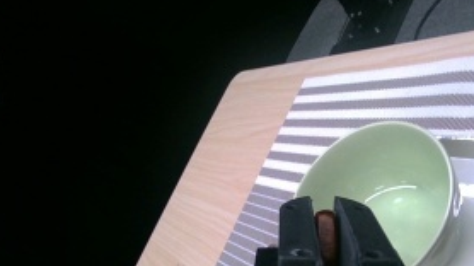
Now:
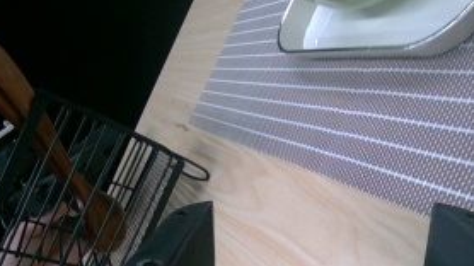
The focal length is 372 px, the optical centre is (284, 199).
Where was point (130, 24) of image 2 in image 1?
[111, 136]
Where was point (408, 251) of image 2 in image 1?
out of view
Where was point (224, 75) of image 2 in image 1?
[234, 264]
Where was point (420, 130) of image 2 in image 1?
out of view
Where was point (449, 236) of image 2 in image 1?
on the gripper
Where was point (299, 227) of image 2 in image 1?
out of view
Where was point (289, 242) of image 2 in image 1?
out of view
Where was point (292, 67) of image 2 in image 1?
out of view
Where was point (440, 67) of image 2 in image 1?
out of view
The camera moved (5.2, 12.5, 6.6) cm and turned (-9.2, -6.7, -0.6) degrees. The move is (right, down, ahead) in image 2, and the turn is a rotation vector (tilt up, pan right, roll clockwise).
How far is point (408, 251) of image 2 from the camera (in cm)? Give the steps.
Same point in image 1: out of view, so can't triangulate
Estimated depth ≈ 15.2 cm
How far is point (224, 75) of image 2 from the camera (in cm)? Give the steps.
Same point in image 1: (234, 264)
Lens distortion: small
Without the rotation = (234, 264) rotated by (9.2, 6.7, 0.6) degrees = (278, 203)
Disparity in y = 203 - 75 = 128 px
Pixels from centre = 203 - 199 = 4 px
Depth = (focal length * move down - pixels from centre * move ahead) / disparity = (372 * 12.5 - 4 * 6.6) / 128 = (4650 - 26.4) / 128 = 4623.6 / 128 = 36.1 cm
